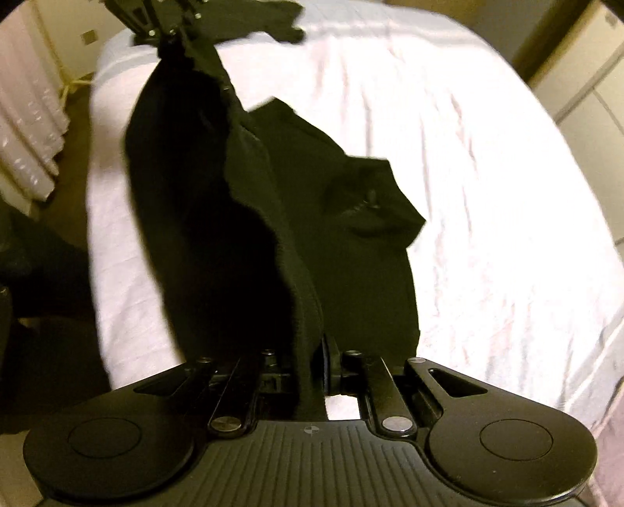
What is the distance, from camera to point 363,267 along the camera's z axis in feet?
1.318

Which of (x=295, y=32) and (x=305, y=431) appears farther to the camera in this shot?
(x=295, y=32)

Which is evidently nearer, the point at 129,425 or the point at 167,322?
the point at 129,425

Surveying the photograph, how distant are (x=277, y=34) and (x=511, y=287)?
79.4 cm

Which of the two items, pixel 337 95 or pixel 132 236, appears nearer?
pixel 132 236

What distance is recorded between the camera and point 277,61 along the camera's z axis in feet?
1.691

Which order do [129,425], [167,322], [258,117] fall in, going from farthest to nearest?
1. [258,117]
2. [167,322]
3. [129,425]

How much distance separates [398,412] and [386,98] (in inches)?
25.10

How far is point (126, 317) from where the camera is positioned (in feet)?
1.024

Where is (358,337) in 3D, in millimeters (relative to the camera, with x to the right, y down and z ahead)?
(56, 85, 372)

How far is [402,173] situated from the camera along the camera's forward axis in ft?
1.540

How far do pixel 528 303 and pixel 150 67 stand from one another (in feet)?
3.055

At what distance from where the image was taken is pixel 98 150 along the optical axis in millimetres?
368

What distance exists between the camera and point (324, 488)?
0.040 metres

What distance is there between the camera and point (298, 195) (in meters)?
0.415

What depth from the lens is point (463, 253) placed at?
445 millimetres

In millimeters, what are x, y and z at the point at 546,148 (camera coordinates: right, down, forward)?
(724, -392, 637)

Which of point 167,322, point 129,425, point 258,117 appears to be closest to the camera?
point 129,425

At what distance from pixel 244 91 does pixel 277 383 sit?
0.552 metres

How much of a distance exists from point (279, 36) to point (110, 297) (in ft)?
2.290

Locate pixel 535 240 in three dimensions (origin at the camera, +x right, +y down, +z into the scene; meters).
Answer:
(0.480, -0.070, 0.503)

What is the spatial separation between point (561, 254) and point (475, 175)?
1.002ft

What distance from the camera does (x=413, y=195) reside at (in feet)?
1.504
